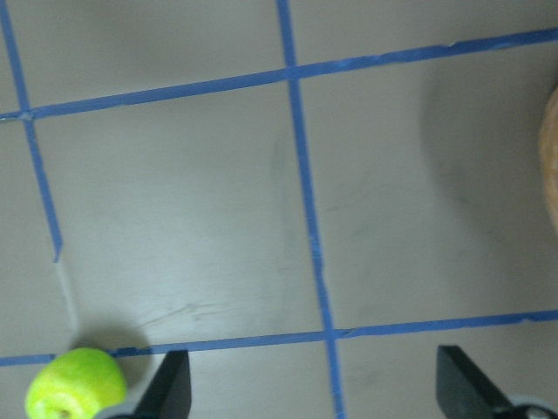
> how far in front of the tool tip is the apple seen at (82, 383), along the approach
~18.1 cm.
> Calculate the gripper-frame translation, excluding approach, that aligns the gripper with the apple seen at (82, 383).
Left: 18.6 cm, down: 11.5 cm.
